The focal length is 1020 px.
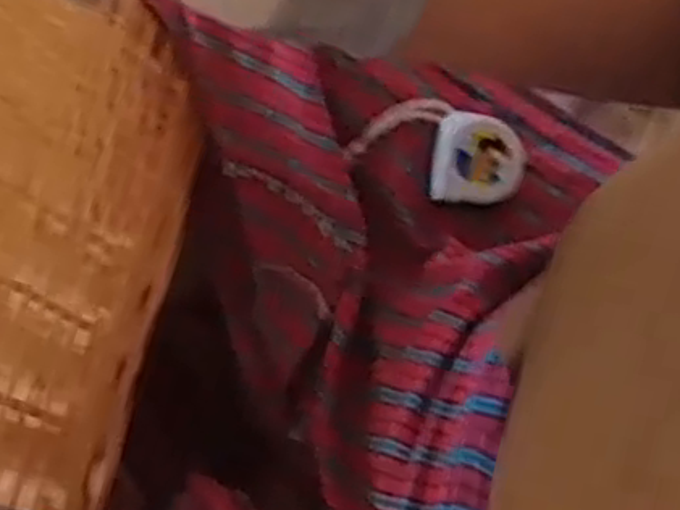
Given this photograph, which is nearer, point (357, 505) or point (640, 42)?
point (640, 42)

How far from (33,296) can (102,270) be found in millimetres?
54

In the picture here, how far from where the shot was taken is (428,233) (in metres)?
0.60

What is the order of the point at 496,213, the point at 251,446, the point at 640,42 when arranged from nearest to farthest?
1. the point at 640,42
2. the point at 496,213
3. the point at 251,446

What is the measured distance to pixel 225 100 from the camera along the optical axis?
0.64m

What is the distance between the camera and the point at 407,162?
60.9cm

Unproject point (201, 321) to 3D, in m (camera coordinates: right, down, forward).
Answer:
(-0.133, 0.064, 0.971)

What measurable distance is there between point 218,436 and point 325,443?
36.8cm

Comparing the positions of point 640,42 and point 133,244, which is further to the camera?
point 133,244

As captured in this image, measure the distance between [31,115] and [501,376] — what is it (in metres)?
0.30

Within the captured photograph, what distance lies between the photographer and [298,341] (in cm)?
61.5

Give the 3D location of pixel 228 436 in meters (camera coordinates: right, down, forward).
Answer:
(-0.101, 0.164, 0.919)

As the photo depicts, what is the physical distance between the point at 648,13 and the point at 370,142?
188 mm

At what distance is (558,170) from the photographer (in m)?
0.63

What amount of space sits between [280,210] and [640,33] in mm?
239

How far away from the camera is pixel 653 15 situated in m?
0.48

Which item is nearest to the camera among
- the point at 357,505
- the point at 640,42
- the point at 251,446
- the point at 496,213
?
the point at 640,42

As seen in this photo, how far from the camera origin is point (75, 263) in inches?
23.22

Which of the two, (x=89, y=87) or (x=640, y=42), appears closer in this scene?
(x=640, y=42)

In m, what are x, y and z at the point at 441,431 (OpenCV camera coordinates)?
(0.049, 0.086, 0.501)

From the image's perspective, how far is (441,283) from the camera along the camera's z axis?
58.8 cm

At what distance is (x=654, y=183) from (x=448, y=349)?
0.648 ft

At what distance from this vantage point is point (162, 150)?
25.59 inches
